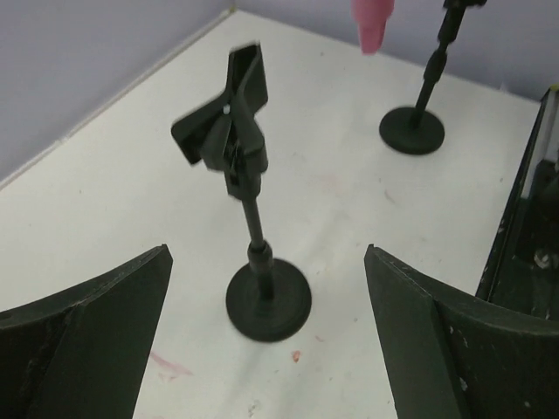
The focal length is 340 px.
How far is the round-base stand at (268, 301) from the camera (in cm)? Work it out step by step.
Actual size ≈ 10.7 cm
Edge pixels: (227, 309), (310, 294)
Size in the image = sqrt((310 - 227)^2 + (309 - 294)^2) = 84 px
Distance from the camera = focal length * actual size / size in the image = 340 * 10.7 / 84 = 43.3 cm
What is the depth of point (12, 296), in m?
0.456
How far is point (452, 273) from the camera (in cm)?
45.5
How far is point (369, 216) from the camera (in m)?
0.508
